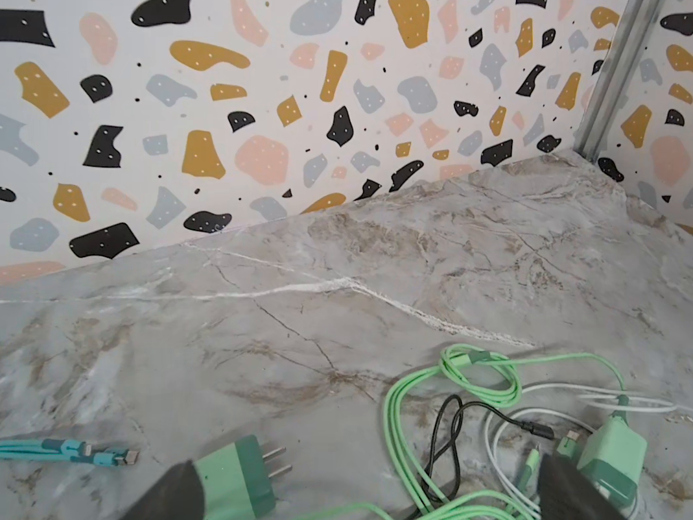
> How big is the gap between the gripper tips and the mint green plug at column 616, row 454, in centimetres? Reply in plain English.
The mint green plug at column 616, row 454 is located 25.1 cm from the end effector's fingertips.
